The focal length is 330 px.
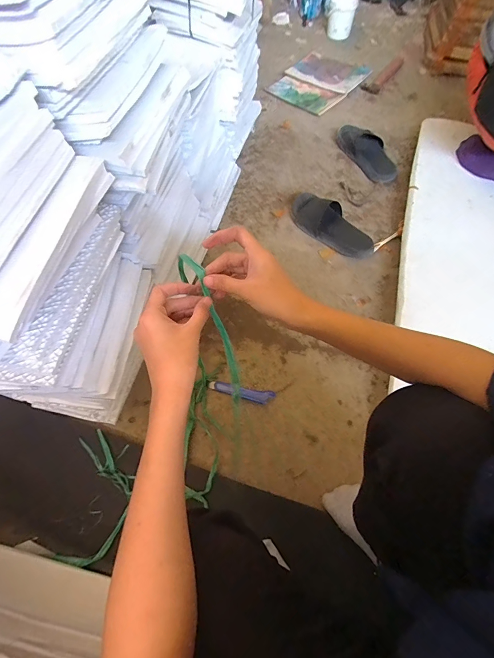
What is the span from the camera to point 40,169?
1.313 ft

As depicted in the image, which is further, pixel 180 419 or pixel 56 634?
pixel 56 634

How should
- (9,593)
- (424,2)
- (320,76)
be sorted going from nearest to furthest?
(9,593) < (320,76) < (424,2)

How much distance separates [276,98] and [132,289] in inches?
41.96

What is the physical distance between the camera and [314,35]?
149.2cm

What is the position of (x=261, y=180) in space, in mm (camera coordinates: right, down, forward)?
(46, -470, 1032)

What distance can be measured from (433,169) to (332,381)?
0.673m

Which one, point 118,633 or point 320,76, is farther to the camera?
point 320,76

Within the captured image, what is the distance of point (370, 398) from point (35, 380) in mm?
611

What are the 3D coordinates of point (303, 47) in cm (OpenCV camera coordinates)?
(24.9, -123.7, 143.4)

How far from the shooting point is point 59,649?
1.412 ft

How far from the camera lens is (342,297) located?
811 millimetres

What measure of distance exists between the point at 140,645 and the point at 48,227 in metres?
0.420

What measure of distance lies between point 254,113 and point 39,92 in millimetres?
860

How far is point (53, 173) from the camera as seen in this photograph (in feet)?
1.370

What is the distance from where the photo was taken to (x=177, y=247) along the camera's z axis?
0.752 m

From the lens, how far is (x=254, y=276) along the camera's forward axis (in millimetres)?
322

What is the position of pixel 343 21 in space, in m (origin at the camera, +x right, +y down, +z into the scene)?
(0.417, -1.331, 1.414)

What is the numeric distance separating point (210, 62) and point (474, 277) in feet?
2.800

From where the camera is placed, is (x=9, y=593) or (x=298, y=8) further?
(x=298, y=8)

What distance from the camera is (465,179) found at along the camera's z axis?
918 mm

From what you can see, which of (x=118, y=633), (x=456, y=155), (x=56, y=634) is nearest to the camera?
(x=118, y=633)

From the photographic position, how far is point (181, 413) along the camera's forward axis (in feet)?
0.944
